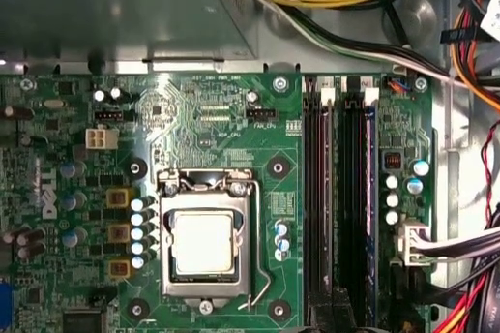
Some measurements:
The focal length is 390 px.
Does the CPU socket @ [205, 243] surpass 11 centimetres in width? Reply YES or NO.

NO

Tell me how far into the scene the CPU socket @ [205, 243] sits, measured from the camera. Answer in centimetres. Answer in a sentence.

The distance from the camera to the CPU socket @ [205, 243] is 19.4 centimetres.

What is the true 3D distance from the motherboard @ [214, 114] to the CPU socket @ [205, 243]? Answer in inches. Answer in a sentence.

The real-world distance between the motherboard @ [214, 114] and the CPU socket @ [205, 243] is approximately 2.6 inches.

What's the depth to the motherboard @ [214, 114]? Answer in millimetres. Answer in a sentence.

Looking through the camera, the motherboard @ [214, 114] is about 200 millimetres away.

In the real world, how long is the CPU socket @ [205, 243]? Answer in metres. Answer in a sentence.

Lengthwise, the CPU socket @ [205, 243] comes in at around 0.066 metres.

